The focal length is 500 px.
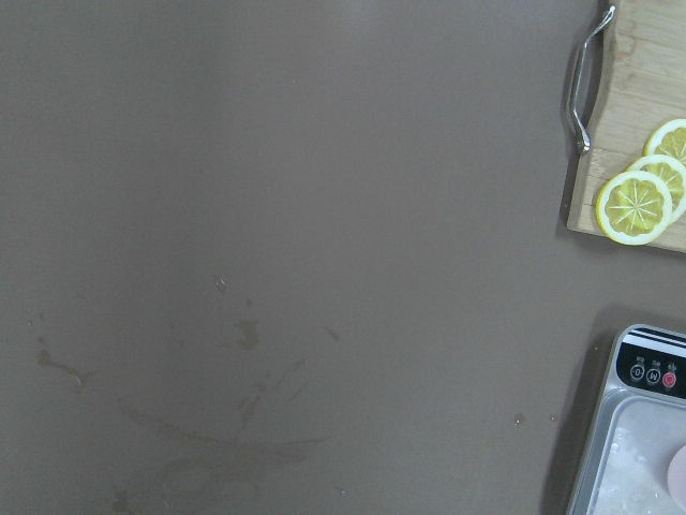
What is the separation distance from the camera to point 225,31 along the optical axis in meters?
0.368

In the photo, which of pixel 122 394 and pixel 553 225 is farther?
pixel 553 225

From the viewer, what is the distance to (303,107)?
14.86 inches

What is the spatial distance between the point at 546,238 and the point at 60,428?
404 millimetres

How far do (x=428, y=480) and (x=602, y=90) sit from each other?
0.338 m

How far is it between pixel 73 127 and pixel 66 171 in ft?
0.106

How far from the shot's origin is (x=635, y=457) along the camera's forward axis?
0.383m

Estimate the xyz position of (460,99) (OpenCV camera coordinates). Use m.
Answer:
(0.091, -0.126, 0.389)

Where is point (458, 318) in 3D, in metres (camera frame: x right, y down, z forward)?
(0.092, 0.046, 0.401)

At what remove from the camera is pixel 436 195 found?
15.44 inches

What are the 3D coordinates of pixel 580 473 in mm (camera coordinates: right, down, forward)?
(189, 170, 397)

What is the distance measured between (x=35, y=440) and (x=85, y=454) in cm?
3.7

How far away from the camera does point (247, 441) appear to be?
38.9cm

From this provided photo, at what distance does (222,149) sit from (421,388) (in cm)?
24.3

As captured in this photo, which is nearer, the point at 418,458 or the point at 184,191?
the point at 184,191

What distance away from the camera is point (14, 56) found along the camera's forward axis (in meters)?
0.354

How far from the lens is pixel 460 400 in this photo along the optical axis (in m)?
0.405

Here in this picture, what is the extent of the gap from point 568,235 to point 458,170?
0.106 meters

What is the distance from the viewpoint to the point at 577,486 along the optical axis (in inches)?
15.64

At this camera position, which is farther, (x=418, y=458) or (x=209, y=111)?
(x=418, y=458)

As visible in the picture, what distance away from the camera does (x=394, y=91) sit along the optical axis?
0.384 metres
